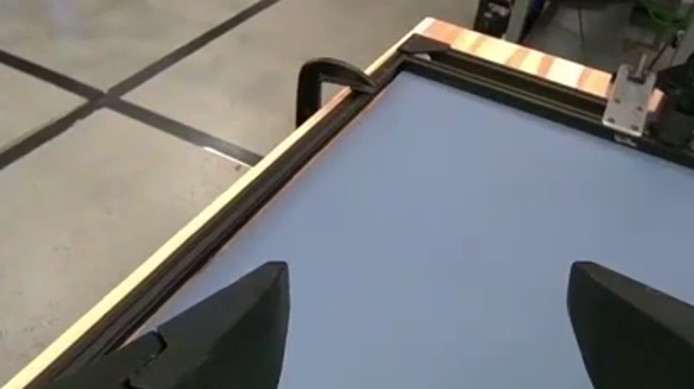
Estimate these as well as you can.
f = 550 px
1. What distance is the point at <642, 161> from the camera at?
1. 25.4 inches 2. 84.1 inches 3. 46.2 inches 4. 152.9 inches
1. 25.4 inches
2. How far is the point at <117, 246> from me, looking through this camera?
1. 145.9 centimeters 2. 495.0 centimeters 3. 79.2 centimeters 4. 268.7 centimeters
1. 145.9 centimeters
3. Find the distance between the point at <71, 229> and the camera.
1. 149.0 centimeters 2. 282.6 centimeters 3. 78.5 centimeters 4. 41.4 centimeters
1. 149.0 centimeters
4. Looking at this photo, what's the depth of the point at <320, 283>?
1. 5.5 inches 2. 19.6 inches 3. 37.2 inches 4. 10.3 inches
2. 19.6 inches
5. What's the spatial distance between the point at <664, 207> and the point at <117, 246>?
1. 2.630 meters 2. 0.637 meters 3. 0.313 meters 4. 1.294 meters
4. 1.294 meters
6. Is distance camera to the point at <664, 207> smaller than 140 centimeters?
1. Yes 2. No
1. Yes
